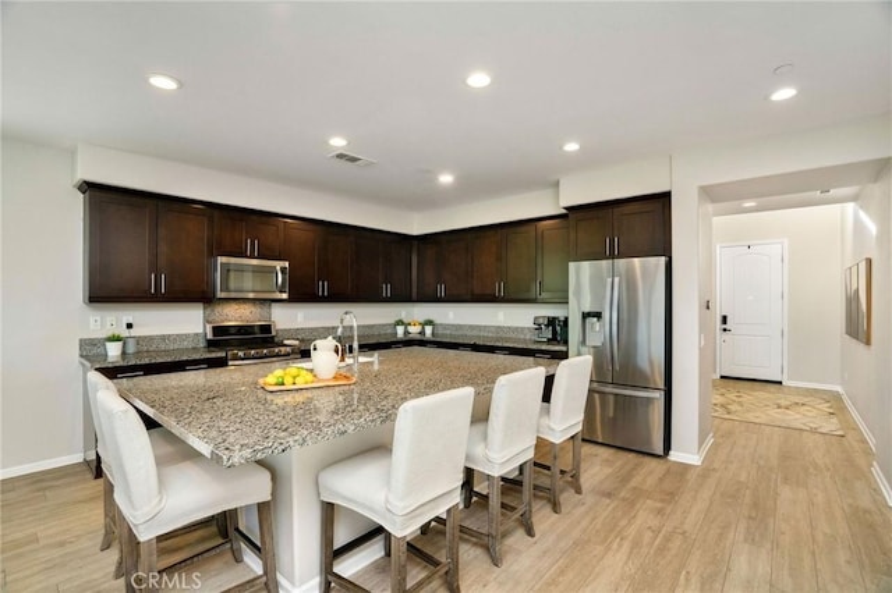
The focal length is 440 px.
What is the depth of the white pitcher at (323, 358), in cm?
236.7
